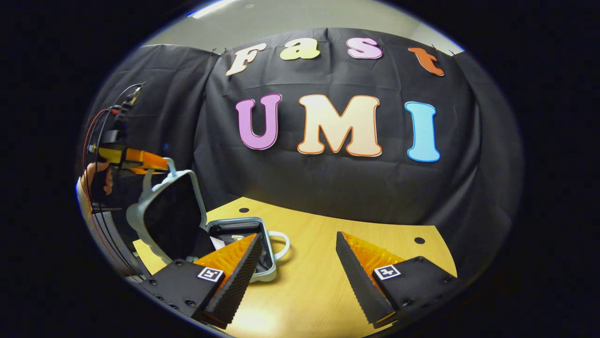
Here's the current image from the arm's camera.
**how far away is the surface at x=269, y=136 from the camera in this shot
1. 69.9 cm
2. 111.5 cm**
1. 69.9 cm

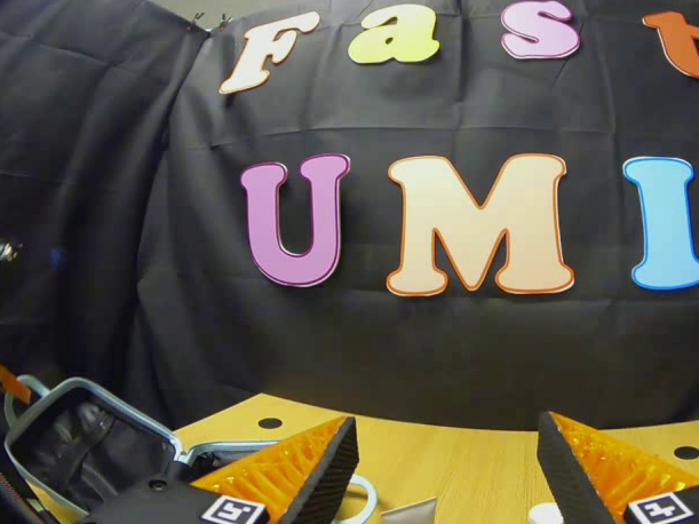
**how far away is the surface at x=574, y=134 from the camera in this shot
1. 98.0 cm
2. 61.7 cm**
2. 61.7 cm

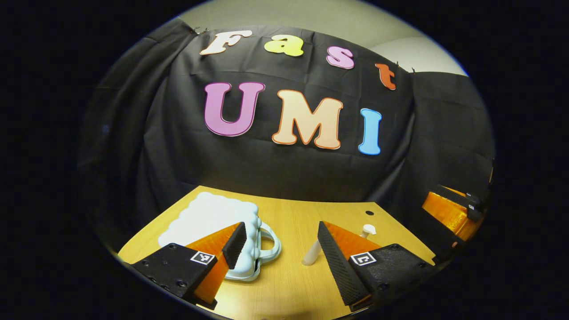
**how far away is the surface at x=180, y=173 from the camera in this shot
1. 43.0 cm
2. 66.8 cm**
2. 66.8 cm

